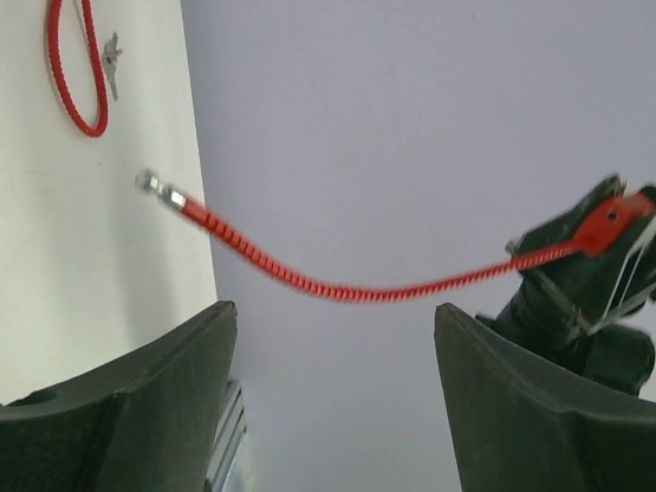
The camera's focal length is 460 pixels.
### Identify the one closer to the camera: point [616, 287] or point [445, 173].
Point [616, 287]

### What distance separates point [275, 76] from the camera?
About 634 mm

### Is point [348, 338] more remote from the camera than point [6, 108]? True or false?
True

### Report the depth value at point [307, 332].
About 673 mm

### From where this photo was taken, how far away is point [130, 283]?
About 353 mm

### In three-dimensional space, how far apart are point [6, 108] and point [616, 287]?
About 352 mm

